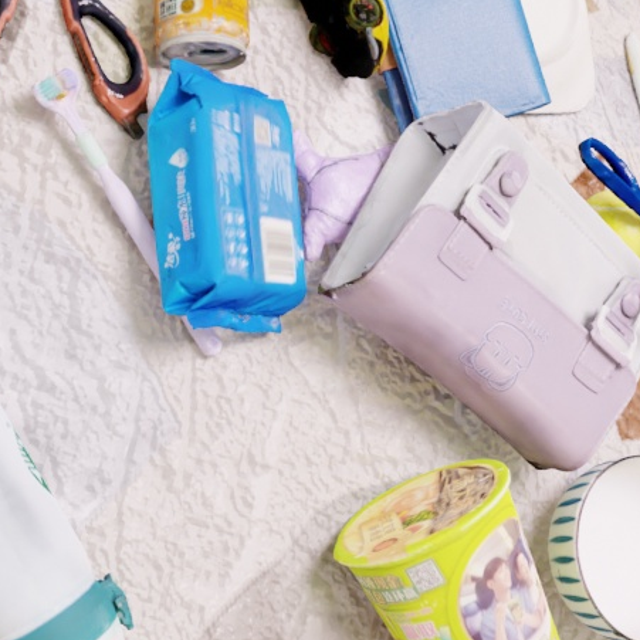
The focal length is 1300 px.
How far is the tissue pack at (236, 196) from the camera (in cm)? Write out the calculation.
Opposite edges: (187, 61), (206, 329)
True span across the view ~ 15.8 cm
Span in the image = sqrt((206 - 187)**2 + (329 - 61)**2) = 269 px
Depth = focal length * true span / span in the image = 1300 * 15.8 / 269 = 76.4 cm
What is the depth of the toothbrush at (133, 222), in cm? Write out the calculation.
Opposite edges: (51, 73), (204, 355)
True span across the view ~ 18.7 cm
Span in the image = sqrt((204 - 51)**2 + (355 - 73)**2) = 321 px
Depth = focal length * true span / span in the image = 1300 * 18.7 / 321 = 75.7 cm
